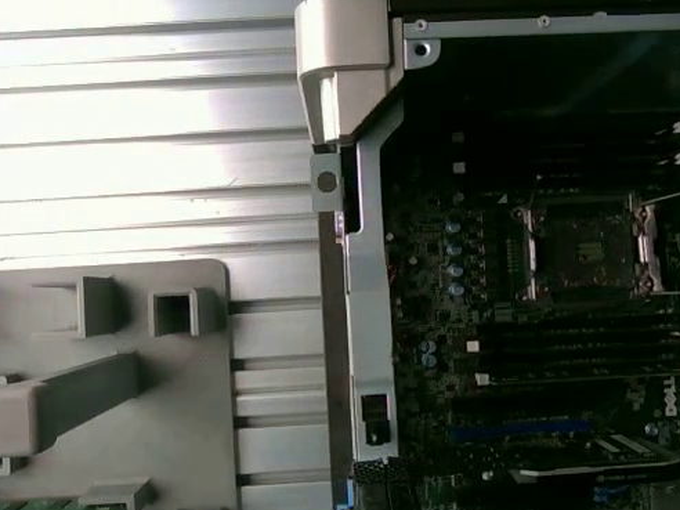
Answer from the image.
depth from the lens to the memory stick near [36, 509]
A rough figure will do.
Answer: Roughly 35 centimeters.
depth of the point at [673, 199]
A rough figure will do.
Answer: Roughly 37 centimeters.
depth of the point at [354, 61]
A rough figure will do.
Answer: Roughly 22 centimeters.
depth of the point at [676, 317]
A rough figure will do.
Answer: Roughly 36 centimeters.
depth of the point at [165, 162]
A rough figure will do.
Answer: Roughly 39 centimeters.
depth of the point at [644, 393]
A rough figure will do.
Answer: Roughly 36 centimeters.
